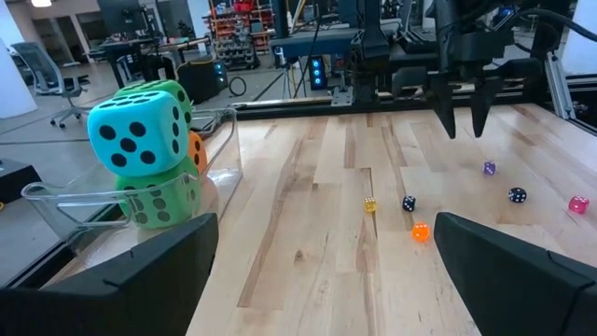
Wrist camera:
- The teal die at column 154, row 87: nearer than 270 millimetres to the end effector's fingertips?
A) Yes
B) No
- B
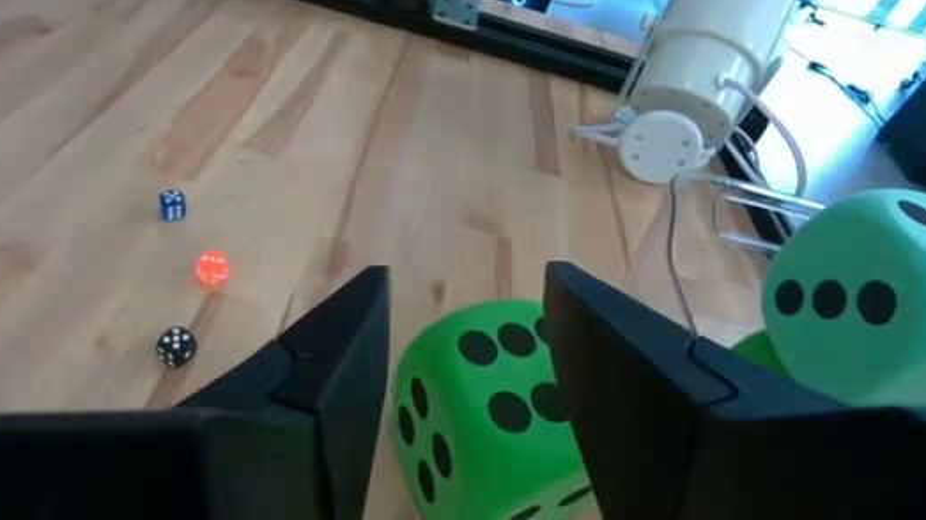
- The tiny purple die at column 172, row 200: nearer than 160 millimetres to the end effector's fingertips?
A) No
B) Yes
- A
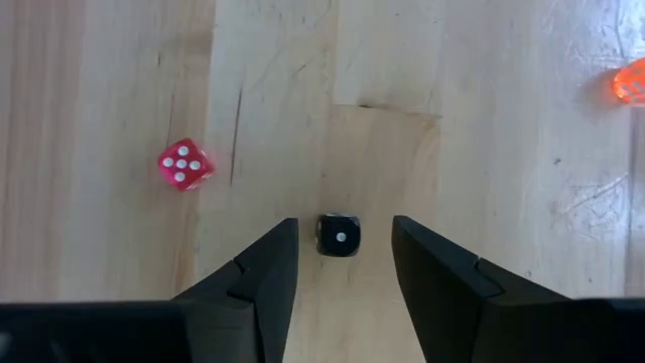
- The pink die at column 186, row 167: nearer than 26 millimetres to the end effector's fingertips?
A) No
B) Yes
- A
